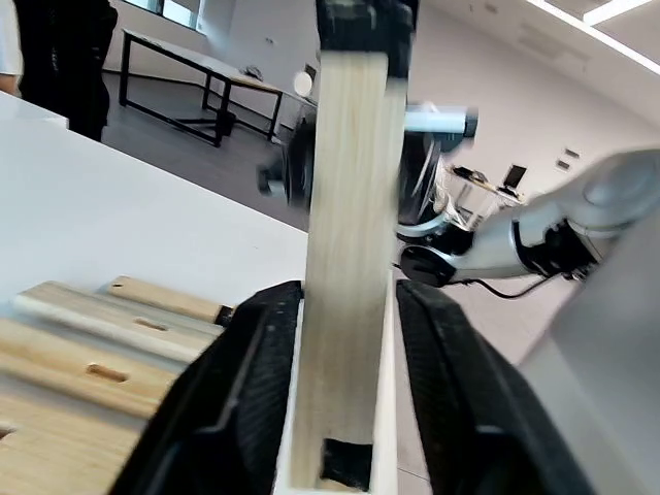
What's the z-distance of pixel (x=355, y=459) from the camera? Roughly is fine. Reply in plain English.
11 centimeters from the camera.

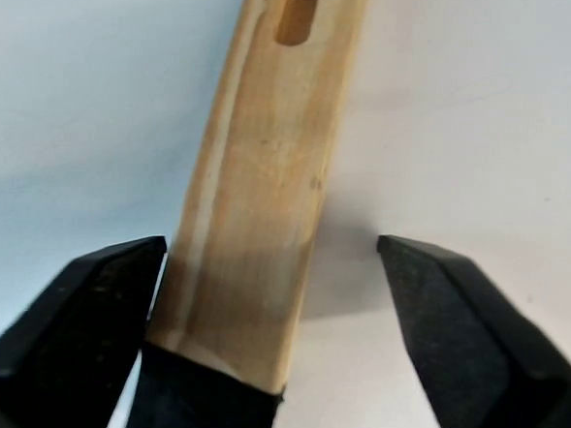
What's the z-distance of the loose leg near (x=264, y=172) from the camera? Roughly is fine. Reply in plain English.
9 centimeters from the camera.

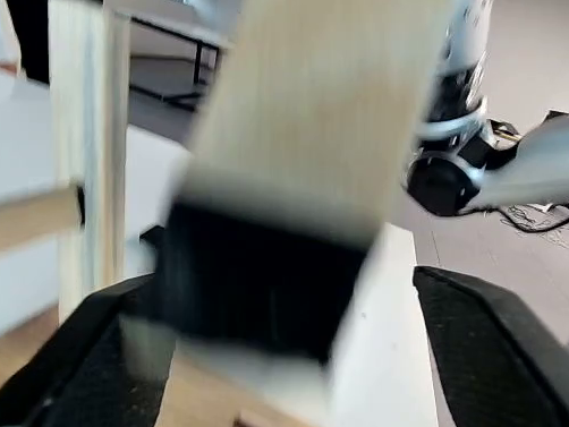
What's the z-distance of pixel (x=363, y=76) from the camera? Roughly is fine. Reply in plain English.
8 centimeters from the camera.

